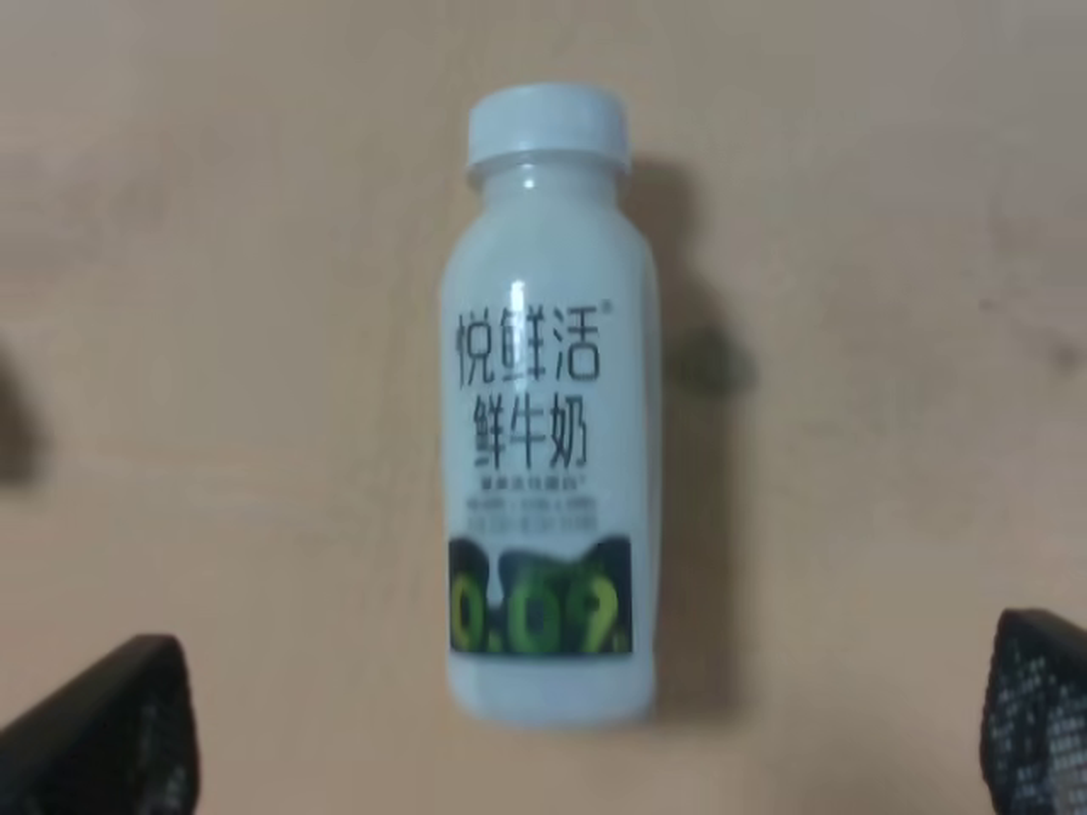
Am I right that the bottle is wider than 11 cm? no
Estimate the physical length of the bottle from the picture. [centimeters] 15.0 cm
Report the depth value at the bottle. [centimeters] 23.5 cm
